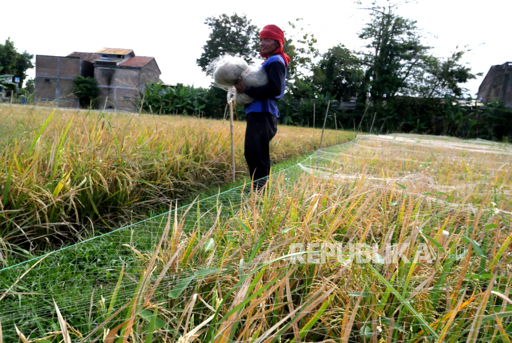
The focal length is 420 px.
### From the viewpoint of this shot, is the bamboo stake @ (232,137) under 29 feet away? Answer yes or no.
Yes.

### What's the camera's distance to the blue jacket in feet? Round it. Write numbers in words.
Thirteen feet.

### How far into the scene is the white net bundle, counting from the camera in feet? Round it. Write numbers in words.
Thirteen feet.

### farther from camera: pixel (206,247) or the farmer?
The farmer.

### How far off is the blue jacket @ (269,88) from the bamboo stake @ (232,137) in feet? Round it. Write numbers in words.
Three feet.

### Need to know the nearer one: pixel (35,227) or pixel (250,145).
Pixel (35,227).

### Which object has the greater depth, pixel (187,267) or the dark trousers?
The dark trousers.

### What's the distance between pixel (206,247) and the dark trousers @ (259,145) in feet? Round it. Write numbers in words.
Six feet.

